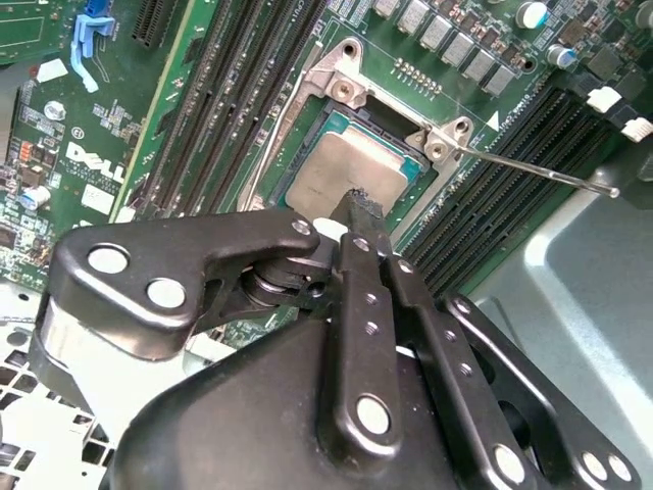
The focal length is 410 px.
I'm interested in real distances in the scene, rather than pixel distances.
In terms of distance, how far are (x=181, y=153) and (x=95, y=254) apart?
0.368 feet

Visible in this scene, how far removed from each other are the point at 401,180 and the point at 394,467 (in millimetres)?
126

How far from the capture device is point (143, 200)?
0.589ft

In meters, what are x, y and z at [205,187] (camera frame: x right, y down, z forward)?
(-0.054, -0.024, 0.181)

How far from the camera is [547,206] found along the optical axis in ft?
0.61

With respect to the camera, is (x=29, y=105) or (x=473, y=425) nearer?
(x=473, y=425)

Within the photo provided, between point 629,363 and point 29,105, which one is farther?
point 29,105

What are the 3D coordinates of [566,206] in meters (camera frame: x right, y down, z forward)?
(0.113, -0.016, 0.187)

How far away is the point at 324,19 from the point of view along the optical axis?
148 millimetres

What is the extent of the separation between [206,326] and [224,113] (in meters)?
0.10

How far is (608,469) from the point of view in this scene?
0.09 metres

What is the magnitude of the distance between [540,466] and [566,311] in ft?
0.30

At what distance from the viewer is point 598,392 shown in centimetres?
13.6

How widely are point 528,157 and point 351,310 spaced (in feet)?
0.42

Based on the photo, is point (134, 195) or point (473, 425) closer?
point (473, 425)

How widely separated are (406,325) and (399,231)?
94 millimetres

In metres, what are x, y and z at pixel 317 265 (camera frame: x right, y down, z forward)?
(-0.002, 0.007, 0.112)

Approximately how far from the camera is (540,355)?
16.1cm

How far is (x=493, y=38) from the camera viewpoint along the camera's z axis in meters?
0.15

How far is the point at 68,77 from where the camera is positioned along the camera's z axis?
160 millimetres

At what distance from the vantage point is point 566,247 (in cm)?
18.1

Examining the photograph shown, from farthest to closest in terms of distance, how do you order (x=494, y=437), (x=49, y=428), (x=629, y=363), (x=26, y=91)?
(x=49, y=428) > (x=26, y=91) > (x=629, y=363) > (x=494, y=437)

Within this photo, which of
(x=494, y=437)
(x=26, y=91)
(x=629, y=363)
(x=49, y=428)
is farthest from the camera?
(x=49, y=428)
